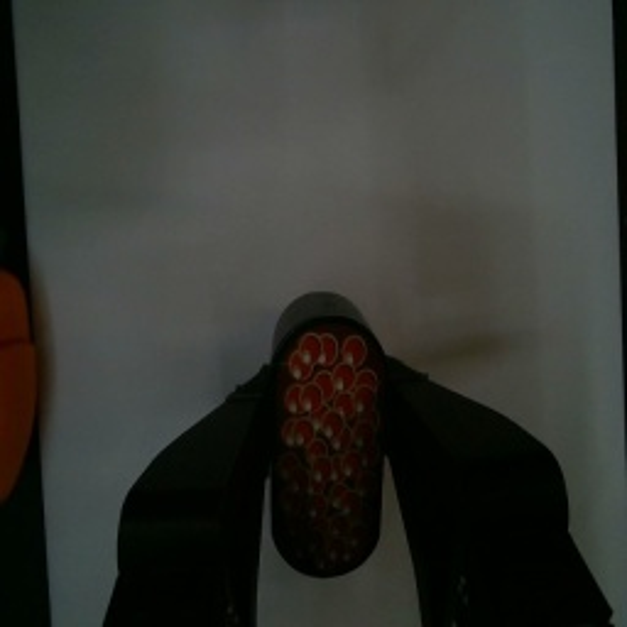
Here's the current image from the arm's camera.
**The surface at (45, 410) closer than 20 centimetres to the lens?**
yes

**what depth is the surface at (40, 339) at
Roughly is fine. Tell me briefly.**
The camera is separated from the surface at (40, 339) by 15 centimetres.

**How much distance lies between the surface at (45, 410) and the surface at (40, 339), point to point? Roughly is fine. Tell me briefly.**
The 3D distance between the surface at (45, 410) and the surface at (40, 339) comes to 2 centimetres.

